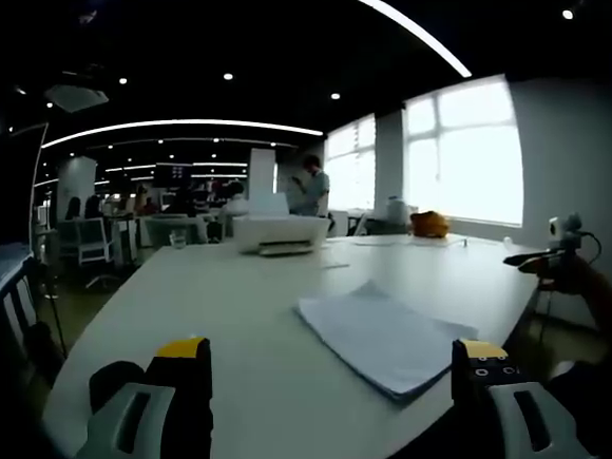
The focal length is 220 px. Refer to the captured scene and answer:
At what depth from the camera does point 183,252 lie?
0.893 metres

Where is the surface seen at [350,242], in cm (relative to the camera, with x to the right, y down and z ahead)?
(25.6, 7.2, 125.2)

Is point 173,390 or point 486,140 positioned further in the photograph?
point 486,140

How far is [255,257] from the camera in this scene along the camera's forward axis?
84.7 centimetres

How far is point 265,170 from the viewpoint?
5.865 metres

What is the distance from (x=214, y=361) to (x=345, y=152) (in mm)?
4484

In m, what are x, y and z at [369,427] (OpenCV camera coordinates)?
(0.054, 0.186, 0.139)

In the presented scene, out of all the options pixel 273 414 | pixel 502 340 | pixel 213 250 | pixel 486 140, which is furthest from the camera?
pixel 486 140

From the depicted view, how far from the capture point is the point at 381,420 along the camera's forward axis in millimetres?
147

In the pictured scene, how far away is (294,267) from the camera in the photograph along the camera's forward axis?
0.722m

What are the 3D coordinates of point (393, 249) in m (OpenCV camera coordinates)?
(0.432, 0.098, 1.046)

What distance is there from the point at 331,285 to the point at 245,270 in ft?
0.940

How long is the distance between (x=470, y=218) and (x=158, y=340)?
276.9cm

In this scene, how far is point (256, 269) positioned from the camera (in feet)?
2.261

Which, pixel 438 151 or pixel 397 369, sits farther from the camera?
pixel 438 151

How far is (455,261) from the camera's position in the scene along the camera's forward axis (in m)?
0.785

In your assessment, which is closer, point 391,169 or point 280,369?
point 280,369

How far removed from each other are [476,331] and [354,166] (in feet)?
13.341

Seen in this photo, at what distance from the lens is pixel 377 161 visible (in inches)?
133.18

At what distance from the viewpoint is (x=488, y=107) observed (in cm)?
162.2

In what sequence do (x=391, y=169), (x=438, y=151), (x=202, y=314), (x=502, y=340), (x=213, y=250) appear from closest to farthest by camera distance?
(x=502, y=340)
(x=202, y=314)
(x=213, y=250)
(x=438, y=151)
(x=391, y=169)

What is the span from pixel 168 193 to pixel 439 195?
12.344 ft

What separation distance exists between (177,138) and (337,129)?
3.745 m
